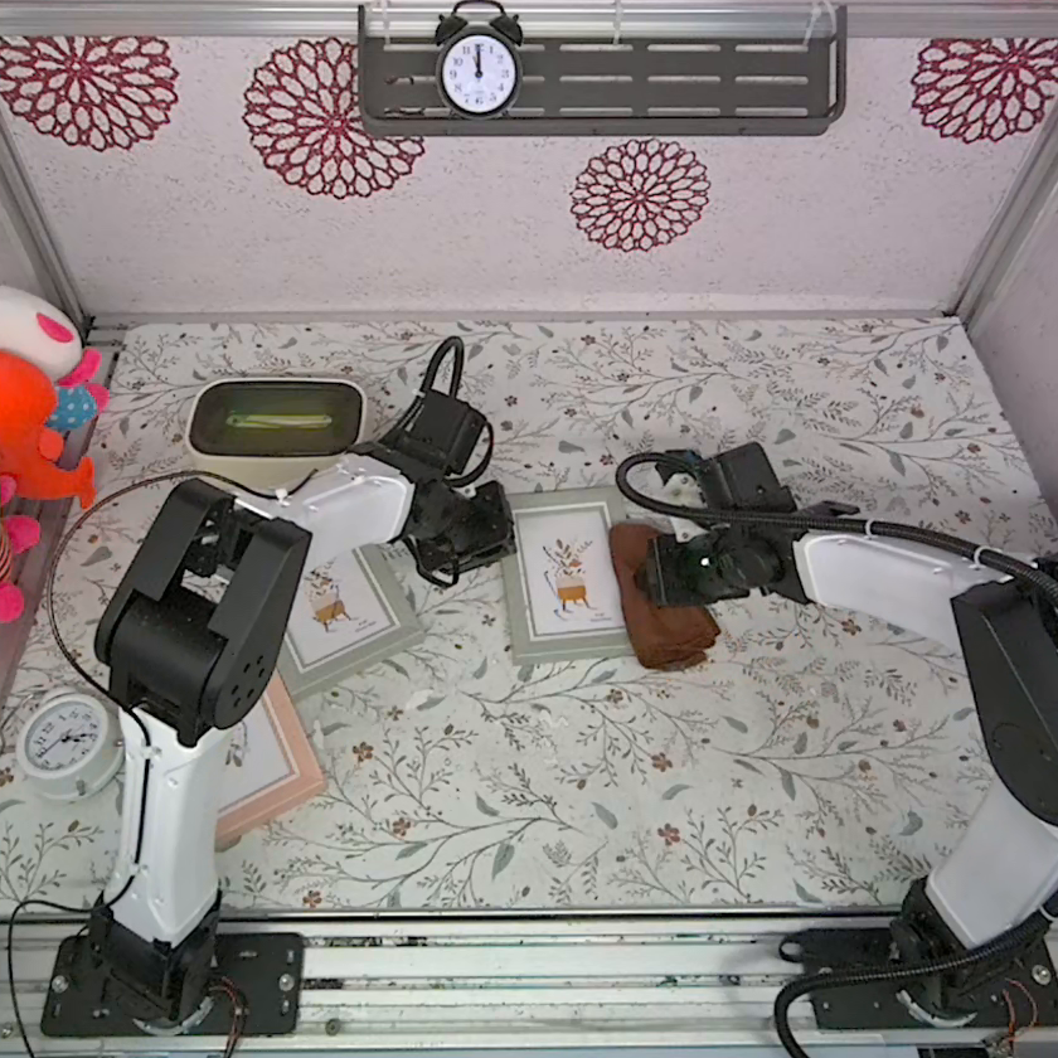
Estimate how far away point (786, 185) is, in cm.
113.4
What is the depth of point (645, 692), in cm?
92.0
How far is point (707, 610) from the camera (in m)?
0.953
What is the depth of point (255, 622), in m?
0.541
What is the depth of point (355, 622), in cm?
95.2
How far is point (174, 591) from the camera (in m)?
0.574
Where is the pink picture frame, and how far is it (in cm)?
(271, 767), 86.2 cm
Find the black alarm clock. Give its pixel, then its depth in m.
(477, 67), 0.913 m
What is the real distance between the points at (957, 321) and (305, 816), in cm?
101.2
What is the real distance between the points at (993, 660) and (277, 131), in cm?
88.6
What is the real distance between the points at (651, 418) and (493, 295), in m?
0.285
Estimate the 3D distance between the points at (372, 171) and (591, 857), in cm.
77.0
